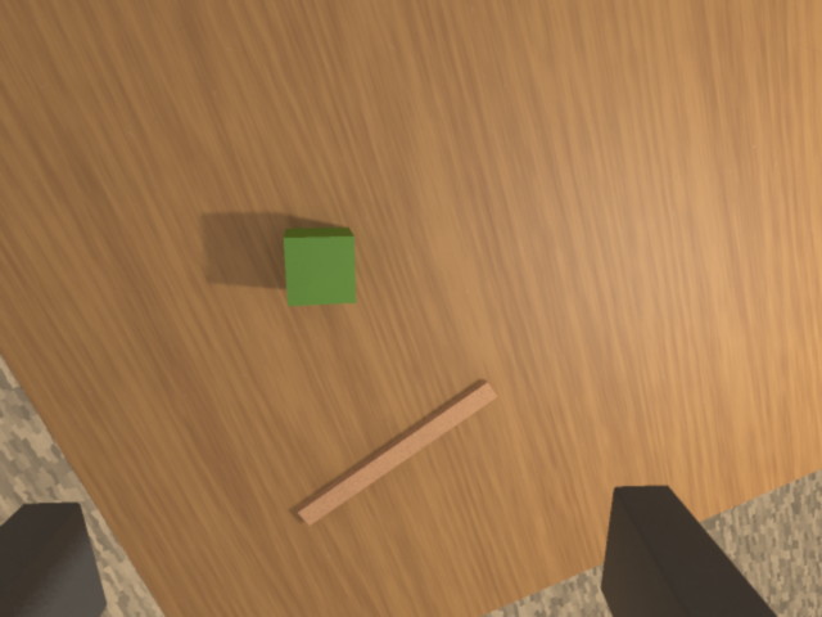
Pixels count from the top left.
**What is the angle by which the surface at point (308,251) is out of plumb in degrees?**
90 degrees

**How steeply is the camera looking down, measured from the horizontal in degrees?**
71 degrees

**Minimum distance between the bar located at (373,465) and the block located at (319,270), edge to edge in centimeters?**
11.9 centimetres

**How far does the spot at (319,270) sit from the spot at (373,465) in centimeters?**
16.7 centimetres

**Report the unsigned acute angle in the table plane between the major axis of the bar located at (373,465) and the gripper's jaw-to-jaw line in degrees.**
32 degrees

